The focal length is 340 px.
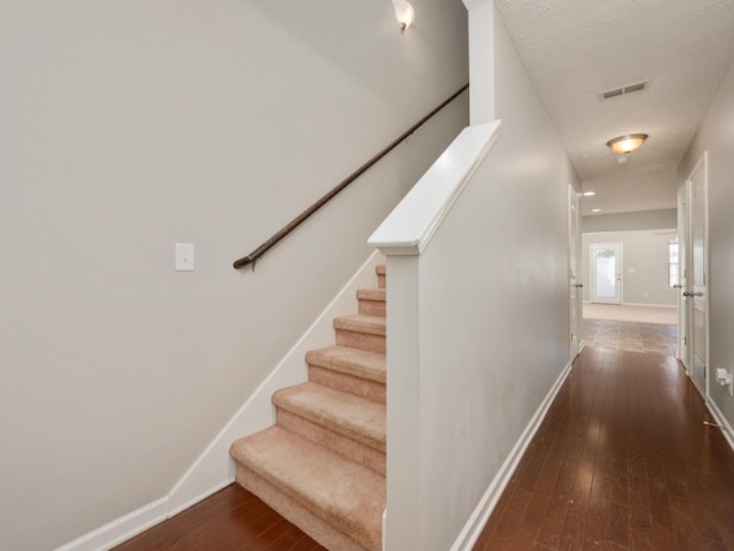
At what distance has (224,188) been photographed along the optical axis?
1626mm

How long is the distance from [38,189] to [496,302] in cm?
185

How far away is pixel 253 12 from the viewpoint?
5.65ft

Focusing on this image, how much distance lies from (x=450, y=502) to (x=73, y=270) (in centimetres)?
158

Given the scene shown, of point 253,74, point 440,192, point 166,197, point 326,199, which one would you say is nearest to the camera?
point 440,192

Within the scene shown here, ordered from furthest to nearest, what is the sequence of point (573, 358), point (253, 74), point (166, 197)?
point (573, 358) → point (253, 74) → point (166, 197)

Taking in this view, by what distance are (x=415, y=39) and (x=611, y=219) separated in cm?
714

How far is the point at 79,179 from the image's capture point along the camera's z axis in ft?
3.98

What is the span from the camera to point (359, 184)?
2.42 meters

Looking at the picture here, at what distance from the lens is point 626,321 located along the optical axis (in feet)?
24.2

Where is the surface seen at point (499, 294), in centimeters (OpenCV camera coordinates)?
(66, 9, 170)

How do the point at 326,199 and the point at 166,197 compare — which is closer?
the point at 166,197

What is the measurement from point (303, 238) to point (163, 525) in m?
1.47

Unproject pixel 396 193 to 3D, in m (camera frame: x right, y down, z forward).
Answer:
(0.24, -0.67, 2.76)

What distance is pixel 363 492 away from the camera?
1.34 m

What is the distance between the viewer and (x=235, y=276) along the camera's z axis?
1.69 meters

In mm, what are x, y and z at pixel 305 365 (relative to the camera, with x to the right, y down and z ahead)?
(-366, 536, 2037)

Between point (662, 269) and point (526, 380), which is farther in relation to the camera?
point (662, 269)

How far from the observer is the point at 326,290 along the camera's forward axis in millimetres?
2193

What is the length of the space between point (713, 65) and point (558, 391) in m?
2.61

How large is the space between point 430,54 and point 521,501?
3.49 m

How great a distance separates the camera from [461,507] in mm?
1321

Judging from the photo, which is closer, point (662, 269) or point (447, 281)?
point (447, 281)
